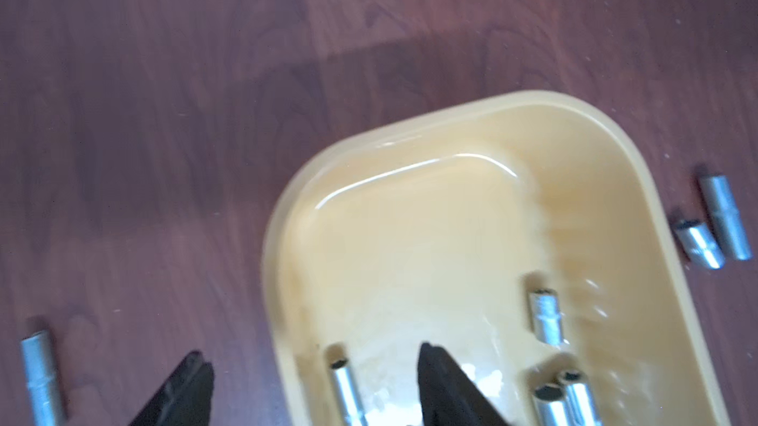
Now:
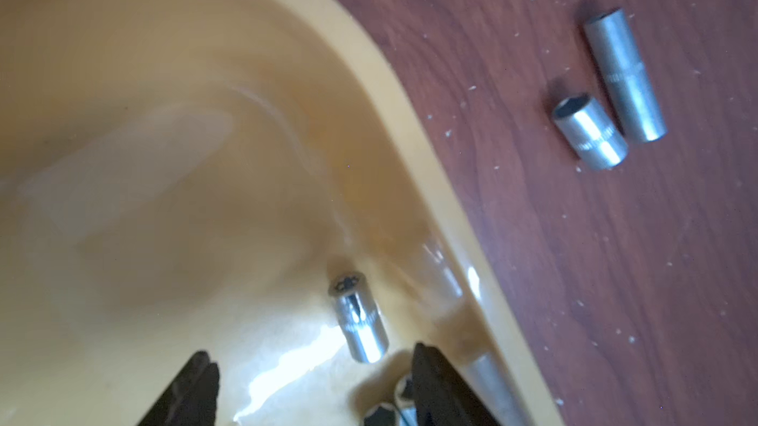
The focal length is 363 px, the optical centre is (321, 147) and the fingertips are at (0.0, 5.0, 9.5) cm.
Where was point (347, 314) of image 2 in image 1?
[542, 307]
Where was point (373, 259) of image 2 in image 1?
[567, 284]
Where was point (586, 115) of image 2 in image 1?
[697, 231]
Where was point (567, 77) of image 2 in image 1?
[684, 207]
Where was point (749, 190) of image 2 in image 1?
out of view
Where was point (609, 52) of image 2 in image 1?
[715, 198]
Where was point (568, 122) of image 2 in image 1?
[685, 233]
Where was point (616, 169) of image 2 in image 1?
[713, 274]
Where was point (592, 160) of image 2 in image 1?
[698, 261]
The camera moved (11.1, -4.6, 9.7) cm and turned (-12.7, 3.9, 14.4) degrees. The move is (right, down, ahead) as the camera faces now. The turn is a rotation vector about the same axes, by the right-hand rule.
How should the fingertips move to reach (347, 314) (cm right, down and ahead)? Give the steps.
Same point in image 1: (542, 307)
Lens distortion: small
With the camera's turn undone = (542, 307) rotated by (12.7, -3.9, -14.4) degrees = (519, 164)
Parallax in x = 519 - 347 = 172 px
Pixels from centre = 519 - 321 = 198 px
Depth = (focal length * move right - pixels from centre * move ahead) / parallax = (363 * 11.1 - 198 * 9.7) / 172 = (4029.3 - 1920.6) / 172 = 2108.7 / 172 = 12.3 cm
Right of the camera: about 0.9 cm
Down from the camera: about 5.3 cm
From the fingertips = (right, down, depth) - fingertips = (0.9, 5.3, 12.3) - (0.0, 5.0, 9.5) = (0.9, 0.3, 2.8) cm
Between the fingers? no
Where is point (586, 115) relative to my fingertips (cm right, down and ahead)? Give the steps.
Same point in image 1: (697, 231)
Lens distortion: small
With the camera's turn undone = (697, 231) rotated by (12.7, -3.9, -14.4) degrees = (649, 61)
Parallax in x = 649 - 586 = 63 px
Pixels from centre = 649 - 321 = 328 px
Depth = (focal length * move right - pixels from centre * move ahead) / parallax = (363 * 11.1 - 328 * 9.7) / 63 = (4029.3 - 3181.6) / 63 = 847.7 / 63 = 13.5 cm
Right of the camera = (x - centre x) * depth / focal length = (586 - 321) * 13.5 / 363 = 9.9 cm
Down from the camera = (y - centre y) * depth / focal length = (115 - 147) * 13.5 / 363 = -1.2 cm
From the fingertips = (right, down, depth) - fingertips = (9.9, -1.2, 13.5) - (0.0, 5.0, 9.5) = (9.9, -6.2, 4.0) cm
Between the fingers? no
